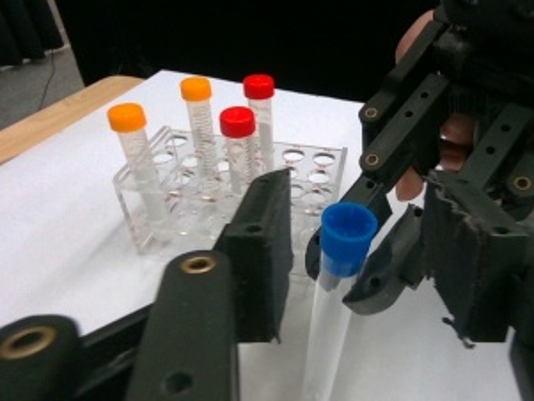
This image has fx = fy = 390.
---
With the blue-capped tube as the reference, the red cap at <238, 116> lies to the left in the picture.
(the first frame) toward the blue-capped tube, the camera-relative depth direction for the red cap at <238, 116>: closer
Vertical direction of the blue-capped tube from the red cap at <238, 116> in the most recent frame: down
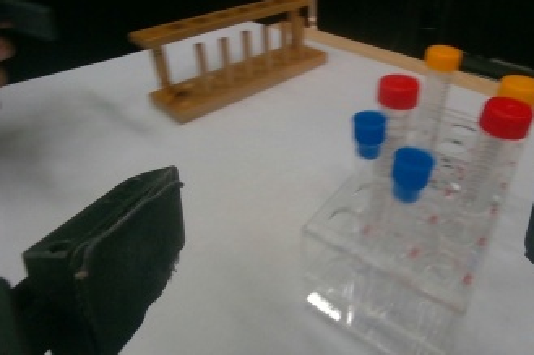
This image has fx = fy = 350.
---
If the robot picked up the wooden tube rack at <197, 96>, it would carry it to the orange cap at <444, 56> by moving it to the right in the frame.
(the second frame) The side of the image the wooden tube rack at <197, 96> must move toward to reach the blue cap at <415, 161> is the right.
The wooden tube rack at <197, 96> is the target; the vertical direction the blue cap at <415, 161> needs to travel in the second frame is up.
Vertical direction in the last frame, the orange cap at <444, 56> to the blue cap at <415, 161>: down.
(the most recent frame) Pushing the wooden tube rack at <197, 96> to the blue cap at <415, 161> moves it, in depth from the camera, closer
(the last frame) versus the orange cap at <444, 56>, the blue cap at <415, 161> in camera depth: closer
